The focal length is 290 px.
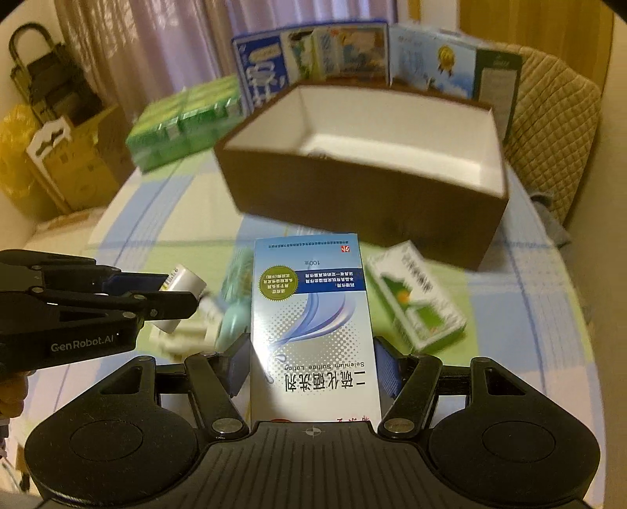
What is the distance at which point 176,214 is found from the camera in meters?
0.450

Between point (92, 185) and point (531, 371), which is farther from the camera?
point (92, 185)

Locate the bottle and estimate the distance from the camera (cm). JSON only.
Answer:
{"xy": [183, 286], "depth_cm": 18.7}

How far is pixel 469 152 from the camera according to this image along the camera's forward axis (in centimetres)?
41.7

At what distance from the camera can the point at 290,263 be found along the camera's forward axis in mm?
150

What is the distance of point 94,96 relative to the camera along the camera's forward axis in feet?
4.077

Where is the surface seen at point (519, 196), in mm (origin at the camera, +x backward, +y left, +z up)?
(-374, -331, 119)

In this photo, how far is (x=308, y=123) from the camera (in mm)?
515

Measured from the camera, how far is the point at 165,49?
3.535 ft

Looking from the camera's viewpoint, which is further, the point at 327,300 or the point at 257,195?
the point at 257,195

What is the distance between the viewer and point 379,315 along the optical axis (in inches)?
11.73

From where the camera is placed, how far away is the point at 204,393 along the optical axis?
71 mm

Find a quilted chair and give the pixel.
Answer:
(555,129)

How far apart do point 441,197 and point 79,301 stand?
0.942ft

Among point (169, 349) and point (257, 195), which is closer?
point (169, 349)

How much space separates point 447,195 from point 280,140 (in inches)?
12.56

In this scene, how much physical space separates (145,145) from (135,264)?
0.286 m

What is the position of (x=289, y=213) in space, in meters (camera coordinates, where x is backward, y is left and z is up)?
(-0.373, 0.030, 0.073)

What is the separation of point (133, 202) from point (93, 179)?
0.768 metres
